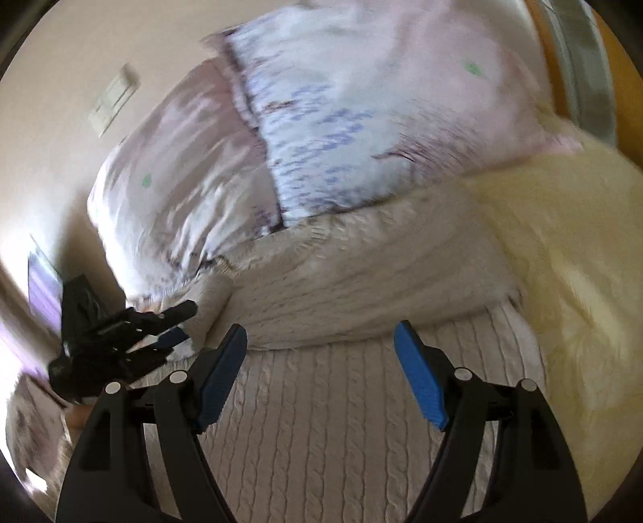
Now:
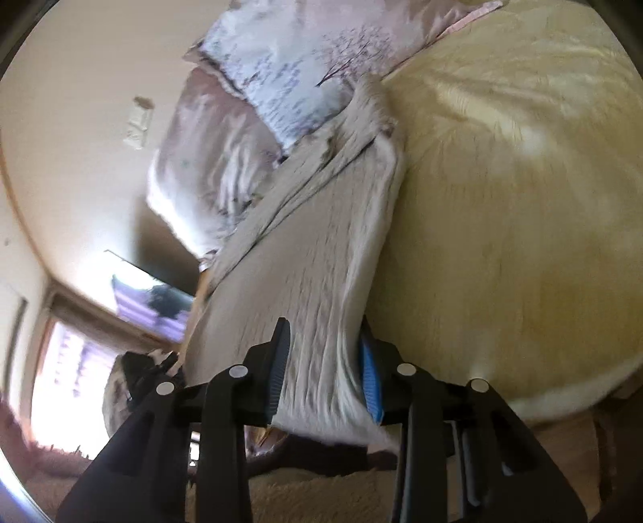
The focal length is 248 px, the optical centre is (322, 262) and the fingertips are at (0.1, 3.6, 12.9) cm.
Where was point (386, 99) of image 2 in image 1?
[498, 242]
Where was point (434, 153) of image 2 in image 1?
[566, 360]
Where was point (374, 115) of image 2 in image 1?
[498, 271]
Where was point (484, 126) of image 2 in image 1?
[608, 341]
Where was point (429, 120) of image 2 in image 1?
[553, 300]
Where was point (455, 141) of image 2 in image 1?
[586, 352]
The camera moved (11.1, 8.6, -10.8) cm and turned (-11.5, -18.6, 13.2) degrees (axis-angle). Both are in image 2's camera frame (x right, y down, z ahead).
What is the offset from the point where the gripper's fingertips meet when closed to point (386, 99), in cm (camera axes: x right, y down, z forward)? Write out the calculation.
Match in image 1: (498, 242)
Lens distortion: too large to triangulate
Depth by eye ≈ 21.7 cm
Right of the camera ≈ 6.9 cm
Down from the camera ≈ -17.4 cm
Offset = (right, down, depth) - fingertips = (6.9, -17.4, 21.7) - (0.1, 3.6, 12.9) = (6.8, -21.0, 8.8) cm
Between the fingers? no
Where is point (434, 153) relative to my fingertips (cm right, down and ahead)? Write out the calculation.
Match in image 1: (566, 360)
Lens distortion: too large to triangulate
Depth by eye ≈ 14.7 cm
Right of the camera ≈ 7.8 cm
Down from the camera ≈ -7.6 cm
Offset = (right, down, depth) - fingertips = (7.8, -7.6, 14.7) - (0.1, 3.6, 12.9) = (7.7, -11.2, 1.8) cm
Between the fingers? no
